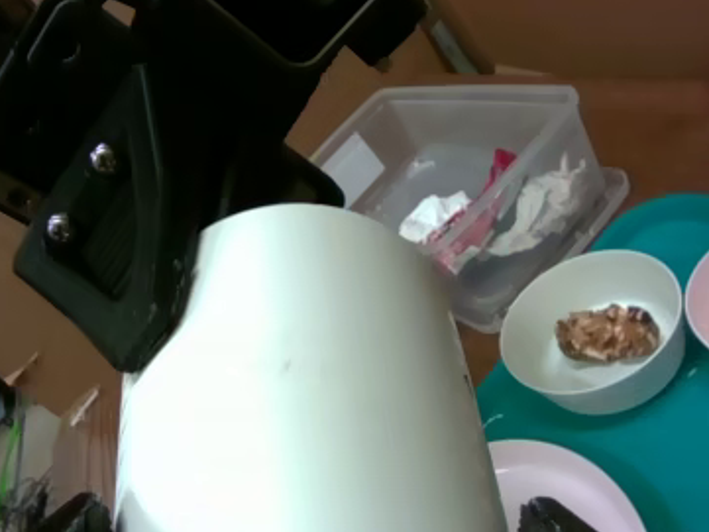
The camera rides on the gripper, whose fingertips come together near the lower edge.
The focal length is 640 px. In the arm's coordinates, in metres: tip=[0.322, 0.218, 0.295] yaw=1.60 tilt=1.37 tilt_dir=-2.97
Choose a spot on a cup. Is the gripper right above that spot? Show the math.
Cup: at (303, 399)
Where the gripper would land: (313, 530)
Error right in the picture ≈ 0.008 m
Error up in the picture ≈ 0.011 m
Picture right, in the arm's axes = (cos(yaw), sin(yaw)) = (cos(1.60), sin(1.60)) = (-0.029, 1.000)
Picture up, in the arm's axes = (-sin(yaw), cos(yaw)) = (-1.000, -0.029)
Move = error right × picture right + error up × picture up = 0.008 × (-0.029, 1.000) + 0.011 × (-1.000, -0.029) = (-0.011, 0.008) m
New position = tip + move = (0.322, 0.218) + (-0.011, 0.008) = (0.311, 0.226) m
Length of the move = √((-0.011)² + 0.008²) = 0.014 m
Lined up (within 0.02 m)? 0.014 < 0.02, so yes
